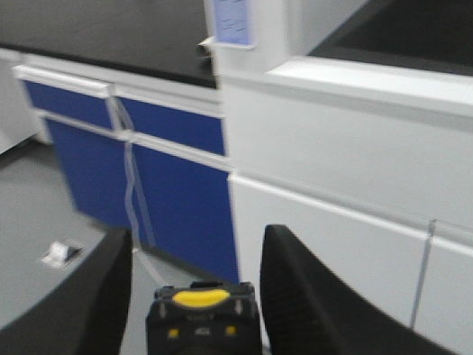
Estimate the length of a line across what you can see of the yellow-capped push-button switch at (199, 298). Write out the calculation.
True size: about 1.7 cm
Endpoints: (173, 300), (228, 297)
Size in the image = sqrt((228 - 173)^2 + (300 - 297)^2) = 55 px
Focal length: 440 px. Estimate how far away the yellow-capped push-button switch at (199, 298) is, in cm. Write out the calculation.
Distance from the camera = focal length * true size / size in the image = 440 * 1.7 / 55 = 13.6 cm
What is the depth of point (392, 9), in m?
0.92
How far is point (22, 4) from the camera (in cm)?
173.3
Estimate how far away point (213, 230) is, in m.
1.14
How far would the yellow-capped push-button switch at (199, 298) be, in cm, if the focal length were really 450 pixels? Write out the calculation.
Distance from the camera = focal length * true size / size in the image = 450 * 1.7 / 55 = 13.9 cm
